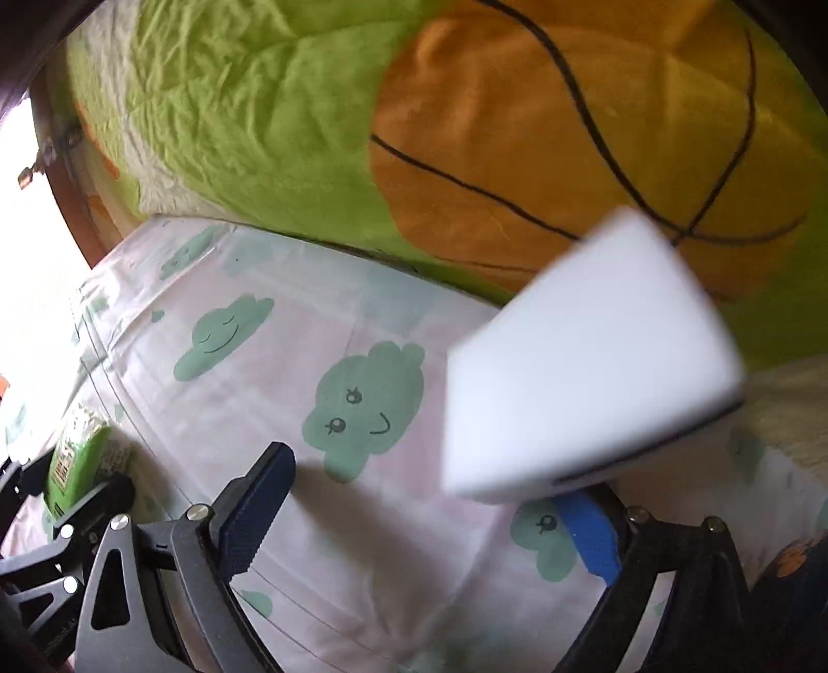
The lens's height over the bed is 122 mm.
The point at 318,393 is 0 mm above the bed.
